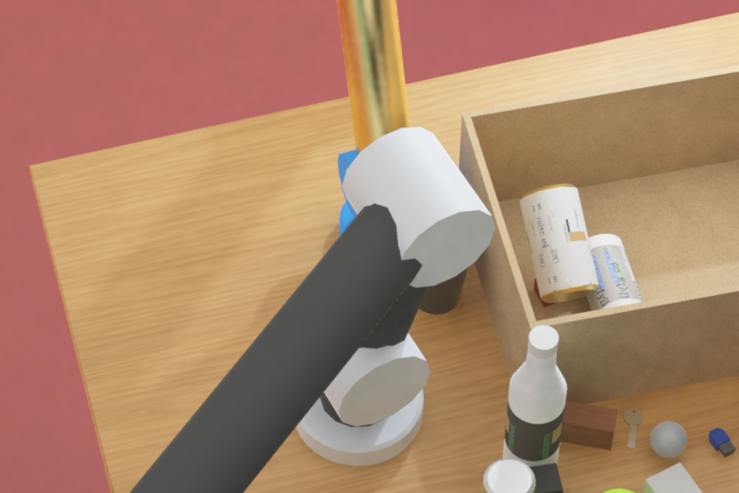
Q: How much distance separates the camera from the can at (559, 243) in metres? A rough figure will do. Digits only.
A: 2.6
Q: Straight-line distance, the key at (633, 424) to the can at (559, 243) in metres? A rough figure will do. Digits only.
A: 0.2
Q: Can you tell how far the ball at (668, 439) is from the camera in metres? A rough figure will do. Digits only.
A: 2.5
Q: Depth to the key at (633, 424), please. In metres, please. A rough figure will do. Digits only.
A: 2.6
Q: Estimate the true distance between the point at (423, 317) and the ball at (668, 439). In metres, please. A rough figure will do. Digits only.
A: 0.3
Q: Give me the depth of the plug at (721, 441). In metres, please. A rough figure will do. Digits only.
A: 2.6
